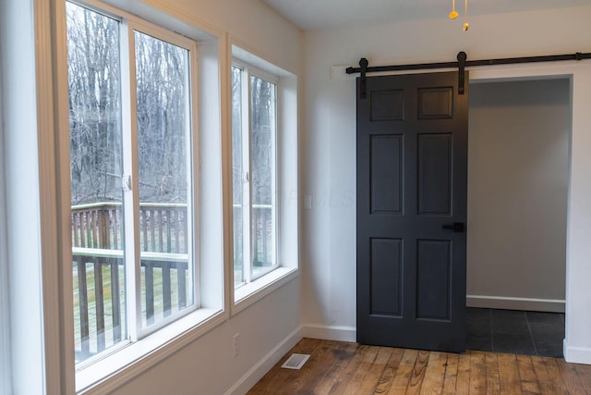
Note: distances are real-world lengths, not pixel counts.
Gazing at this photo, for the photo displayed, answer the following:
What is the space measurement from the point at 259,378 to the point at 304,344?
2.57ft

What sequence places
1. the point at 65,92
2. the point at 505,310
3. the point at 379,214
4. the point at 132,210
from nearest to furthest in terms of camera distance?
the point at 65,92
the point at 132,210
the point at 379,214
the point at 505,310

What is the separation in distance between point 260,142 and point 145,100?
144cm

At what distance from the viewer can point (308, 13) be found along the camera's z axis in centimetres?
361

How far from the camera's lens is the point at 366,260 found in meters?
3.95

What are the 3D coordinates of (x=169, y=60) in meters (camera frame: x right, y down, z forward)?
(-0.66, -0.72, 2.60)

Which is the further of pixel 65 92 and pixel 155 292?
pixel 155 292

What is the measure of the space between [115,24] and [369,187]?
2.31 metres

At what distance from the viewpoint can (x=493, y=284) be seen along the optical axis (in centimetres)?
498

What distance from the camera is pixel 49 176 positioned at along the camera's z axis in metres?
1.63

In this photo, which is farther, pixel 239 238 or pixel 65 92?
pixel 239 238

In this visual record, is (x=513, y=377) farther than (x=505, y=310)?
No

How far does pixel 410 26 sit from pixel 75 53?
8.91ft

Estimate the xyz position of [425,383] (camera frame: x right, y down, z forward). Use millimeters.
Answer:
(850, 1217, 3244)

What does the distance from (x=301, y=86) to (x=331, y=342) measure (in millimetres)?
2135

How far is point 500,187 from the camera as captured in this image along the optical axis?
193 inches

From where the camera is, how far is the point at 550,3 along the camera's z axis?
3.42 m

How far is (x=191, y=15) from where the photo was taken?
8.13 ft

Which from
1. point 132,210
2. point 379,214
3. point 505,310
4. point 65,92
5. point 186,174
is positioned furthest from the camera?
point 505,310

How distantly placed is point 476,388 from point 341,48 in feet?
8.86

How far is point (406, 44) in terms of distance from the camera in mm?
3879

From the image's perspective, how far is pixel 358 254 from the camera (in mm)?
3965

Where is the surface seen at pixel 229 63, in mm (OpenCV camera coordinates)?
(-382, -775, 2865)
